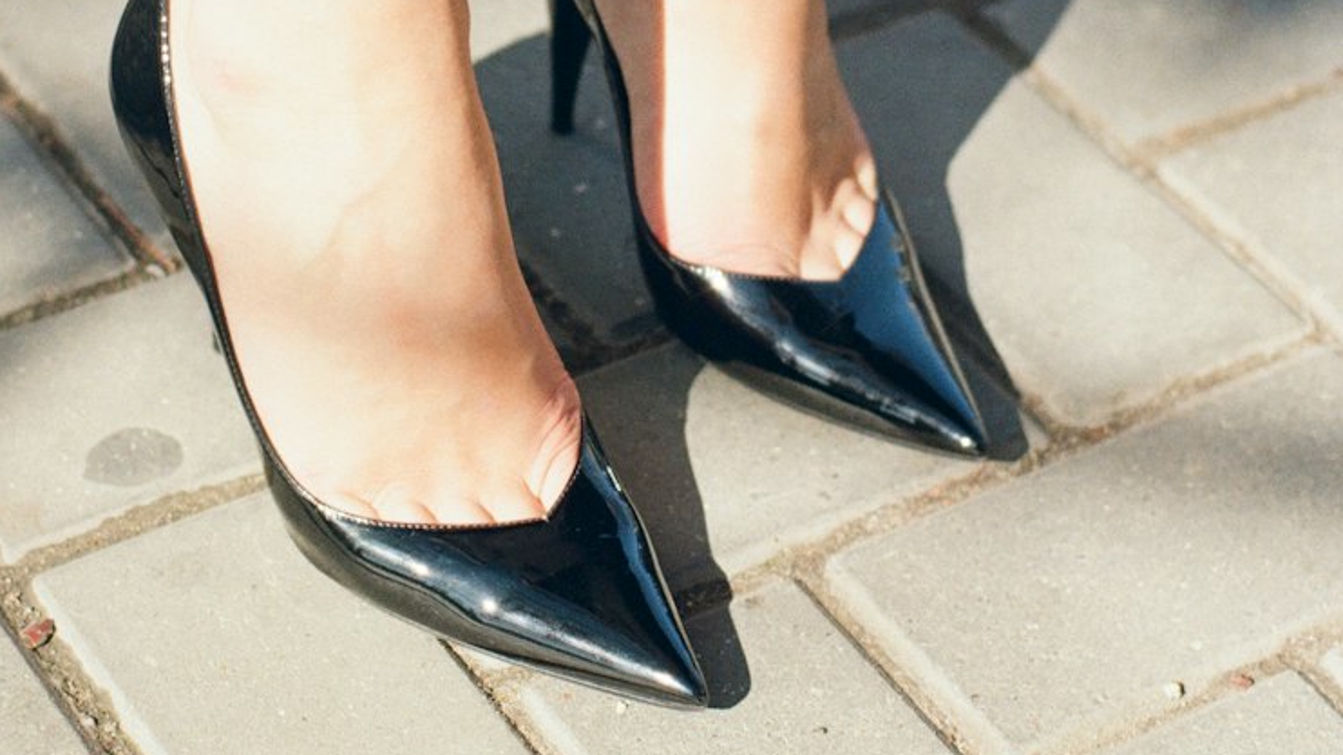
Is the breadth of the black patent leather pump at (408, 567) smaller than 100mm?
yes
What is the distance between the camera and the black patent leather pump at (408, 567), in millimeters?
1108mm
